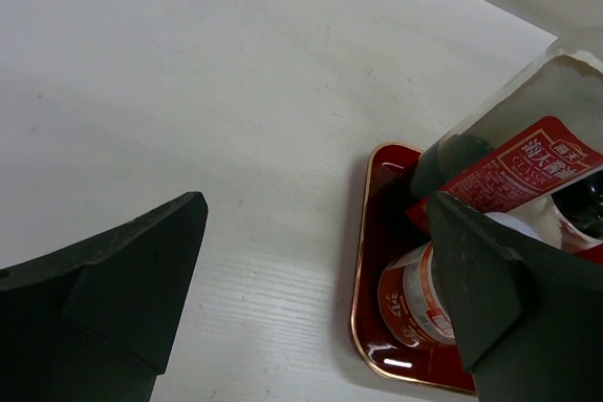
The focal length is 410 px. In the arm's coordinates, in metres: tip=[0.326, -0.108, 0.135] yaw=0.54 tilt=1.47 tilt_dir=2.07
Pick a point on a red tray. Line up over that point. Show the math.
Red tray: pixel (436, 367)
Spot straight below the gripper: (236, 288)
Offset right in the picture ≈ 0.134 m
Offset up in the picture ≈ -0.039 m
Picture right, in the arm's axes = (cos(yaw), sin(yaw)) = (cos(0.54), sin(0.54)) = (0.858, 0.514)
Picture up, in the arm's axes = (-sin(yaw), cos(yaw)) = (-0.514, 0.858)
Move = offset right × picture right + offset up × picture up = 0.134 × (0.858, 0.514) + (-0.039) × (-0.514, 0.858) = (0.135, 0.035) m
Target = tip + move = (0.326, -0.108) + (0.135, 0.035) = (0.461, -0.073) m
Distance to move = √(0.135² + 0.035²) = 0.139 m
Lined up before the move (within 0.02 m)? 0.139 ≥ 0.02, so no
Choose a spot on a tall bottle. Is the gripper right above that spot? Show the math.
Tall bottle: pixel (588, 105)
Spot straight below the gripper: (236, 288)
Offset right in the picture ≈ 0.108 m
Offset up in the picture ≈ 0.046 m
Picture right, in the arm's axes = (cos(yaw), sin(yaw)) = (cos(0.54), sin(0.54)) = (0.858, 0.514)
Picture up, in the arm's axes = (-sin(yaw), cos(yaw)) = (-0.514, 0.858)
Move = offset right × picture right + offset up × picture up = 0.108 × (0.858, 0.514) + 0.046 × (-0.514, 0.858) = (0.069, 0.095) m
Target = tip + move = (0.326, -0.108) + (0.069, 0.095) = (0.395, -0.013) m
Distance to move = √(0.069² + 0.095²) = 0.117 m
Lined up (within 0.02 m)? 0.117 ≥ 0.02, so no
